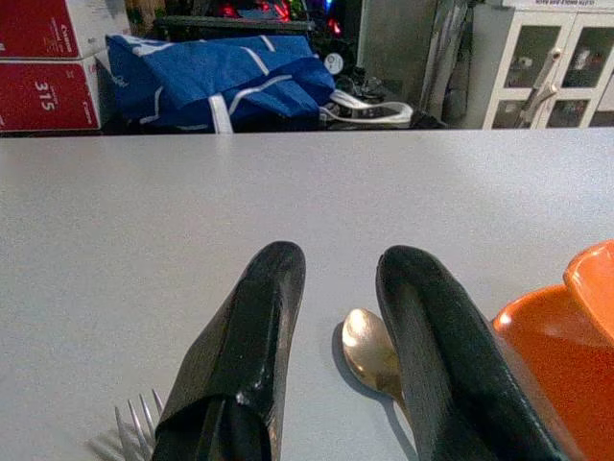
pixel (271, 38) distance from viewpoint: 71.3 cm
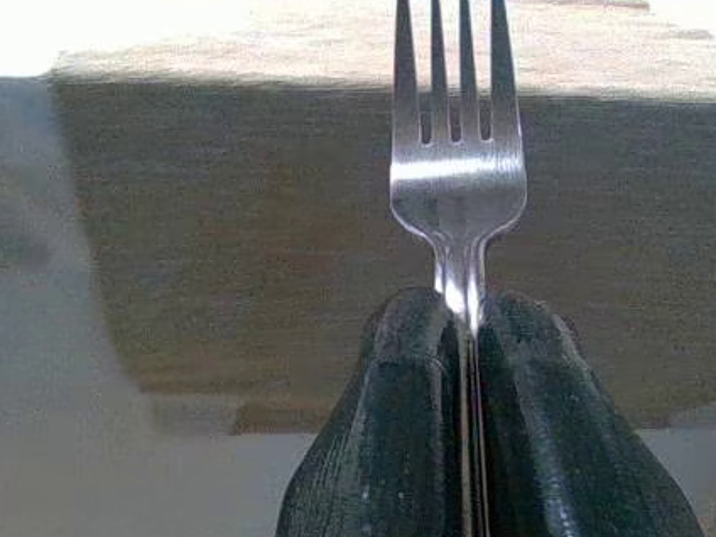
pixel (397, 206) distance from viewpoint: 12.4 cm
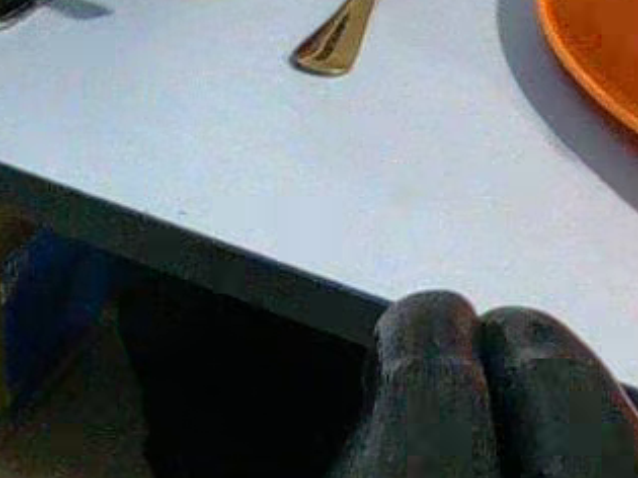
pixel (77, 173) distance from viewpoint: 21.0 cm
